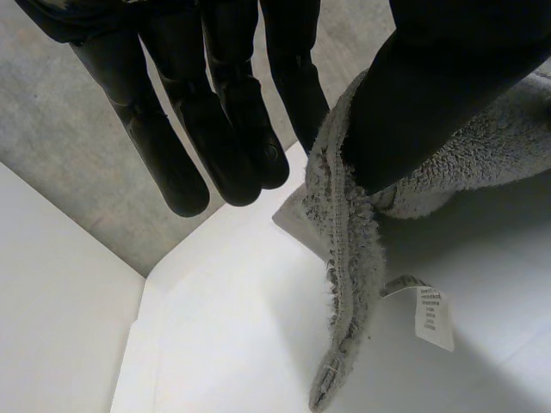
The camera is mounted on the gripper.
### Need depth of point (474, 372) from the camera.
Estimated at 0.169m.

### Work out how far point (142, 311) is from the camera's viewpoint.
Roughly 0.544m from the viewpoint.

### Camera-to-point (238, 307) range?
Roughly 0.359m from the viewpoint.

